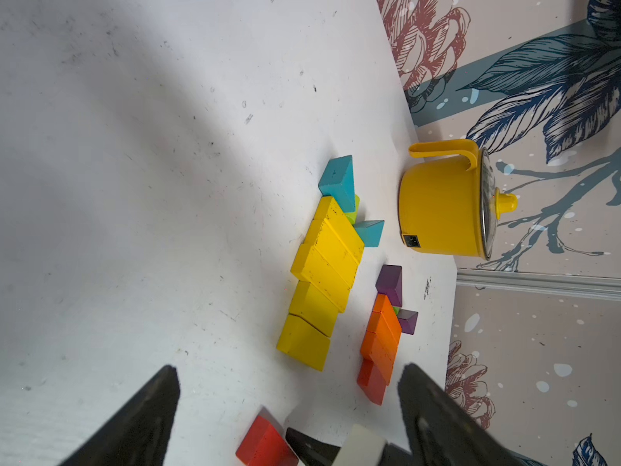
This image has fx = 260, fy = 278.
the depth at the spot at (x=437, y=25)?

Roughly 17.9 in.

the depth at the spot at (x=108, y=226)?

Roughly 5.2 in.

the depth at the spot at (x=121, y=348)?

Roughly 5.4 in.

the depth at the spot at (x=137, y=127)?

Roughly 5.6 in.

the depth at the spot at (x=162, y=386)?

Roughly 3.2 in.

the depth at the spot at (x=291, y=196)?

Roughly 9.9 in.

